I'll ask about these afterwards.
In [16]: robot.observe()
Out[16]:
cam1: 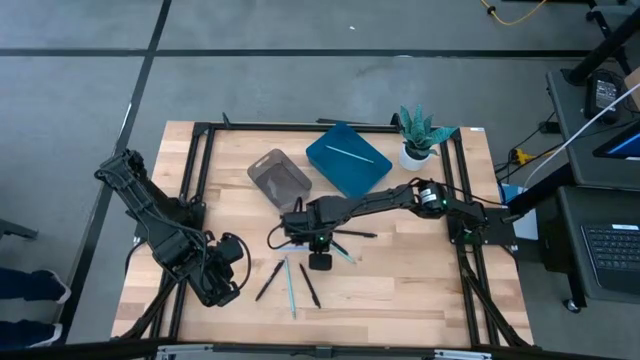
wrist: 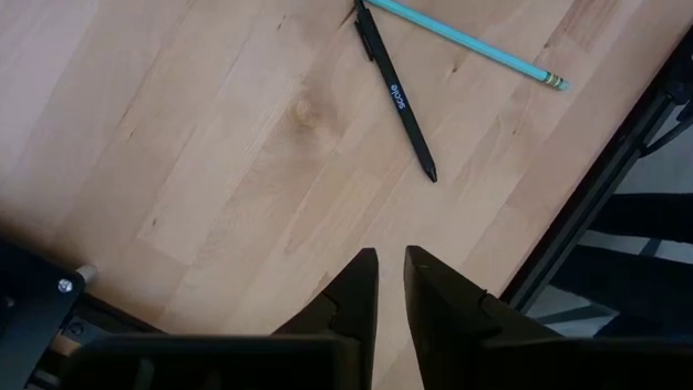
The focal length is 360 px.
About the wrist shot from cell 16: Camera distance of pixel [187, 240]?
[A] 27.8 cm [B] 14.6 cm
A
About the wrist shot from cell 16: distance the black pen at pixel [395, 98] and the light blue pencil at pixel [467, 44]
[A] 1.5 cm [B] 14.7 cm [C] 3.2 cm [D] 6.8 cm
D
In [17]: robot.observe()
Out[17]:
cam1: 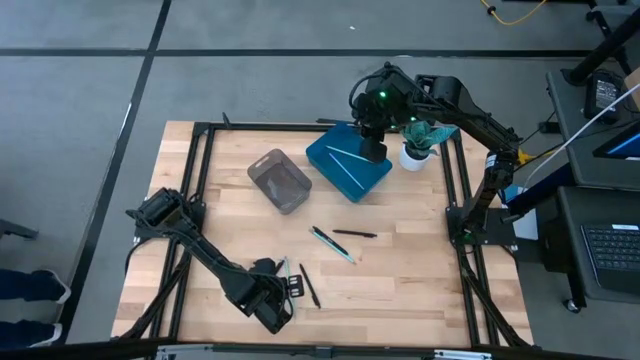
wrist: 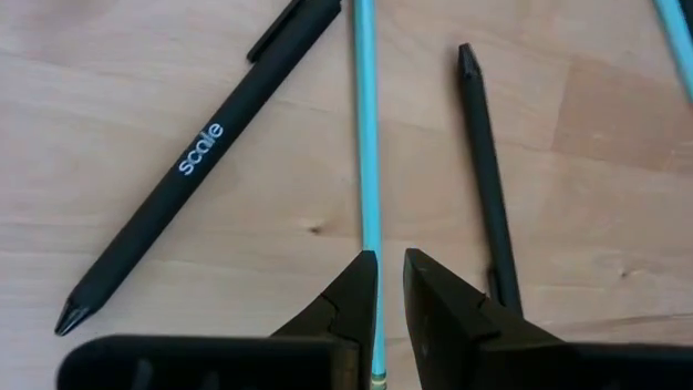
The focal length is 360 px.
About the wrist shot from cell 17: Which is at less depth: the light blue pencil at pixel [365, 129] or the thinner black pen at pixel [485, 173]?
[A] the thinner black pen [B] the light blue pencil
B
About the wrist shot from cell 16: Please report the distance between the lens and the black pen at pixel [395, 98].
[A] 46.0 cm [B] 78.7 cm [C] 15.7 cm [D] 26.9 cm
D
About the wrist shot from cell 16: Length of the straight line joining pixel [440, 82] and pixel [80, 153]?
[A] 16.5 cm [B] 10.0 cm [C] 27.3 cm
C
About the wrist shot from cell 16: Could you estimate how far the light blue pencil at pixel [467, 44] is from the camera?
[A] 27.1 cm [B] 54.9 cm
A
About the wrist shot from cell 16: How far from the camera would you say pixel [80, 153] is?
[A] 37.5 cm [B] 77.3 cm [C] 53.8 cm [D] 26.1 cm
D
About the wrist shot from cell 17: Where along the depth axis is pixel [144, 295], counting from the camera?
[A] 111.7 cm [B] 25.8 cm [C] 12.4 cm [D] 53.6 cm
C
